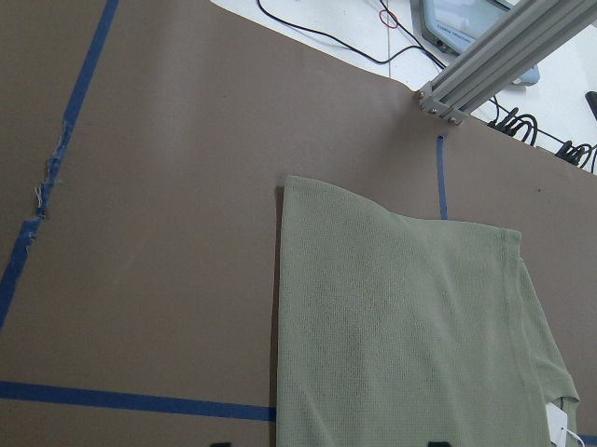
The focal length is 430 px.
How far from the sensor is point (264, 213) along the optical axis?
0.401 meters

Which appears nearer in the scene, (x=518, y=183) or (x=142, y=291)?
(x=142, y=291)

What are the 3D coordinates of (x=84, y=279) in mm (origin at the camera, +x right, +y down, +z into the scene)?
(-155, 39, 313)

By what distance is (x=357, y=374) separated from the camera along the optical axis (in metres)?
0.381

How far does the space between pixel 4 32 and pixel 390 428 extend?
46.5cm

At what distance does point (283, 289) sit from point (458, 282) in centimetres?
21.4

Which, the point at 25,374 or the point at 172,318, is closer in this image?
the point at 25,374

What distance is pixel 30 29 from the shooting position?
1.196 feet

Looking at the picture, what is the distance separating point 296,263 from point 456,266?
0.202m

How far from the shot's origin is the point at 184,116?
0.401 metres

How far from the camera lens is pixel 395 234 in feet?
1.521

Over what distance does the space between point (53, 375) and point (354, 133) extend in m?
0.369

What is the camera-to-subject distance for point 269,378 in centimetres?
34.7

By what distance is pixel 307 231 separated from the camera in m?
0.414

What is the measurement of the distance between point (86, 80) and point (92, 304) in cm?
19.4

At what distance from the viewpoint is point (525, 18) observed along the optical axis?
1.403ft

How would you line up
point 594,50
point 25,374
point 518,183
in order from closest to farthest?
1. point 25,374
2. point 518,183
3. point 594,50

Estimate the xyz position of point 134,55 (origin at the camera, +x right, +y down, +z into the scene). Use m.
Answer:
(-0.152, -0.158, 0.401)

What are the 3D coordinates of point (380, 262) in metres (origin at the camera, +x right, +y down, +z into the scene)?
(0.082, 0.037, 0.440)

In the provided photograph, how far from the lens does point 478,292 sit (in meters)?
0.488

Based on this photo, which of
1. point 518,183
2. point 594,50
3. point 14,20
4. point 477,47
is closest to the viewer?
point 14,20

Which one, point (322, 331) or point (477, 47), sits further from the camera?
point (477, 47)

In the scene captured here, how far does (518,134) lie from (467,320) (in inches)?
16.78
